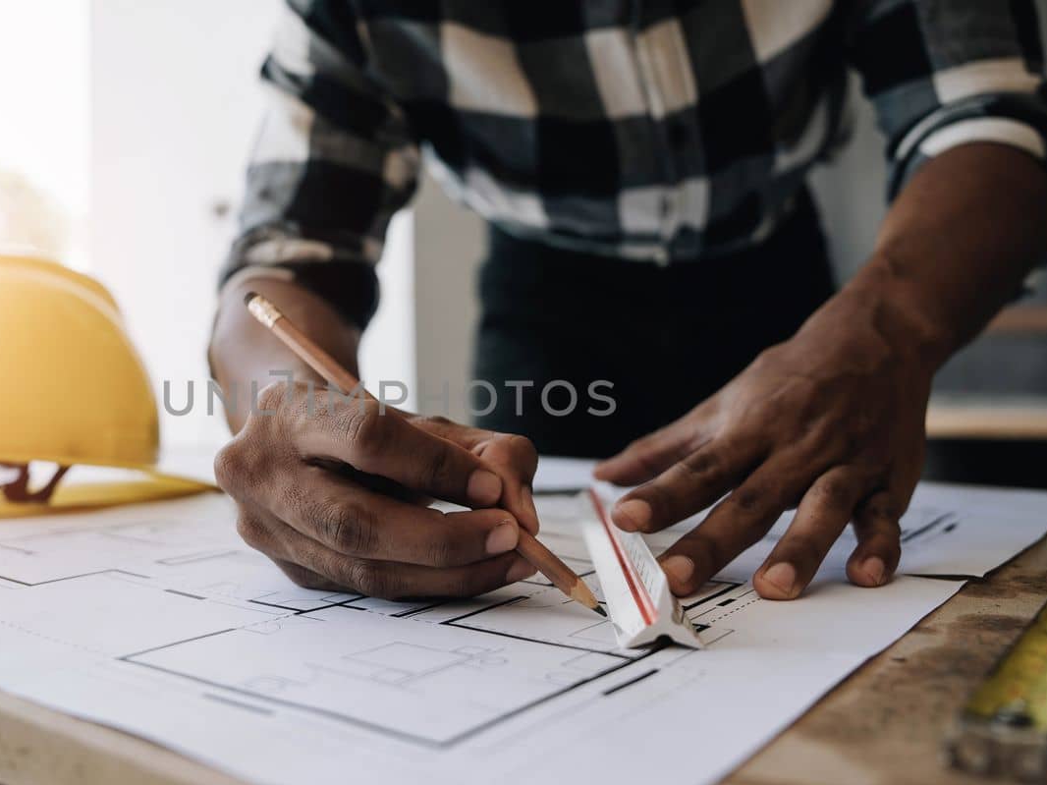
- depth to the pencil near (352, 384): 382 mm
